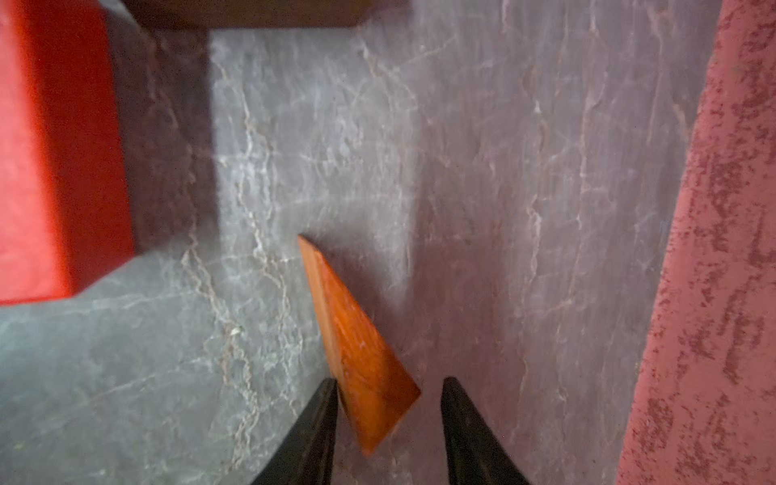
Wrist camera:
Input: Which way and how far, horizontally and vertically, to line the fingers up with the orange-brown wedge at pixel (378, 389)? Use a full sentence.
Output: Aligning the claw with the orange-brown wedge at pixel (378, 389) in the end effector's frame takes 0.2 cm left and 1.3 cm up.
